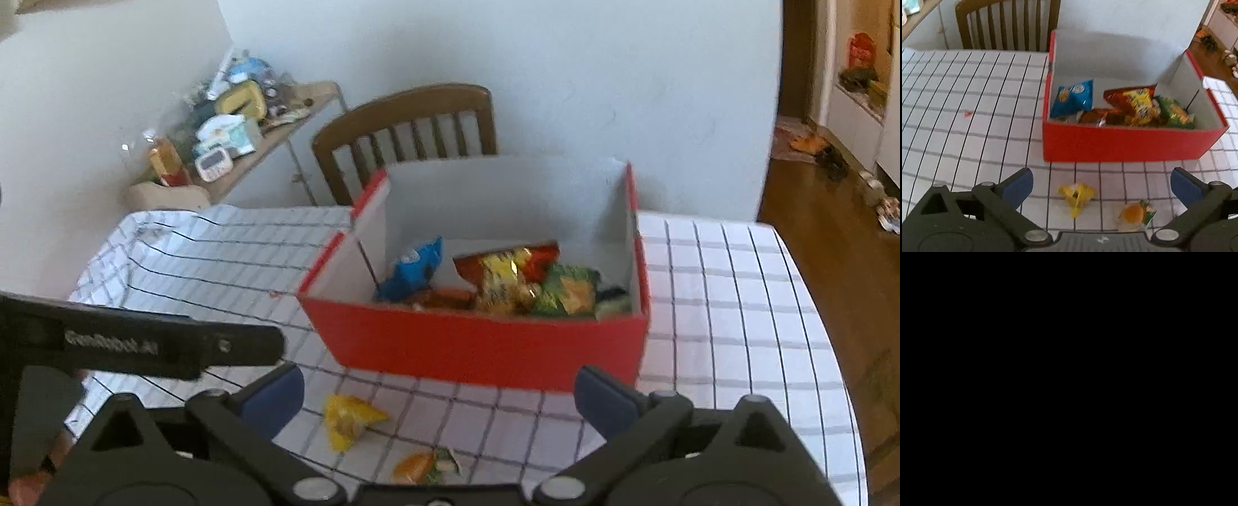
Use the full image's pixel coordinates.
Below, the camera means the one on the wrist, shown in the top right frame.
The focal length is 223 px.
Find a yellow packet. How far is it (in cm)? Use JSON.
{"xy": [1077, 195], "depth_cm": 27.6}
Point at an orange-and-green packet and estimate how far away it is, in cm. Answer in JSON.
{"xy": [1137, 213], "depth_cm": 27.9}
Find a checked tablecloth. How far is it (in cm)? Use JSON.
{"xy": [955, 102], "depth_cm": 36.7}
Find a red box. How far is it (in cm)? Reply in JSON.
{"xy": [1128, 141], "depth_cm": 29.7}
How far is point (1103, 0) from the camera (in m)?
1.025
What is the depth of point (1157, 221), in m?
0.307
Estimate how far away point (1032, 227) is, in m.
0.063
